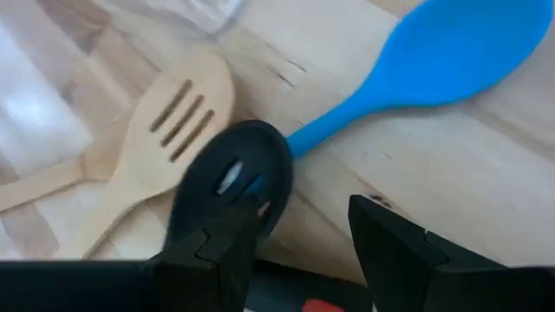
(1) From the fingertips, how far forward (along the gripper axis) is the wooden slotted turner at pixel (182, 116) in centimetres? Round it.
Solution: 6cm.
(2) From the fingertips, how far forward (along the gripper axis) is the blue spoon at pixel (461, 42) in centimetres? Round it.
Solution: 2cm.
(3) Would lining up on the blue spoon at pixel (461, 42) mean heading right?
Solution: Yes.
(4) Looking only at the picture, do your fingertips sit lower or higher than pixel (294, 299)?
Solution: Higher.
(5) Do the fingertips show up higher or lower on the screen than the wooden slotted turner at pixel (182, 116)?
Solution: Lower.
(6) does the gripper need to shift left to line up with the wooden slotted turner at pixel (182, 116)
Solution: Yes.
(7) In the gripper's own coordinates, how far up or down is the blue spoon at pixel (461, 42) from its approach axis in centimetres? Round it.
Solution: Up by 6cm.
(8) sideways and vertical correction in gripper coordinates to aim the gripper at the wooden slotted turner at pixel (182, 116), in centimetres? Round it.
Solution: Left by 7cm and up by 2cm.
